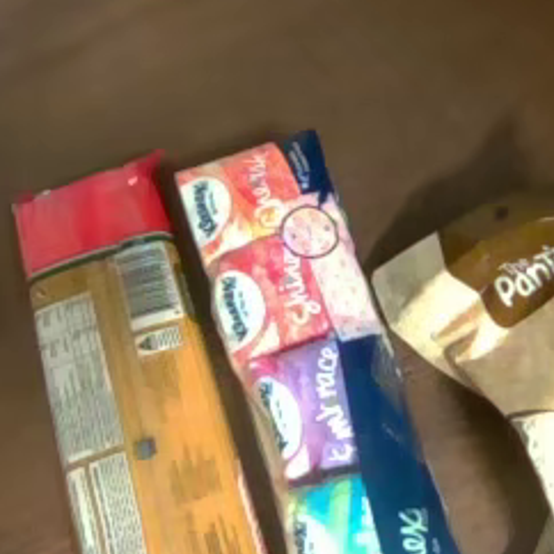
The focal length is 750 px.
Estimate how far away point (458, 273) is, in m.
0.347
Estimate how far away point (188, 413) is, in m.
0.351
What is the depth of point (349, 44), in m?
0.457
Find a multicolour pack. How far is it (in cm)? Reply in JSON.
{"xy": [372, 545], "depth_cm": 28.2}
